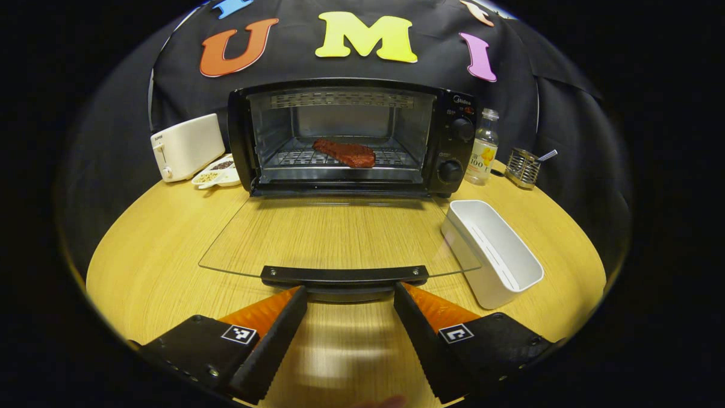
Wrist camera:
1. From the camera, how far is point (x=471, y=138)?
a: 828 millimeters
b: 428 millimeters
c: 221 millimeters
c
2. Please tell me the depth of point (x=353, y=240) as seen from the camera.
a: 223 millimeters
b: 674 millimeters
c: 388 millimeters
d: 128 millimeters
a
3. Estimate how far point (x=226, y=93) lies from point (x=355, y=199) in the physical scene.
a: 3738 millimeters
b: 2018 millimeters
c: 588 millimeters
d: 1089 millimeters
c
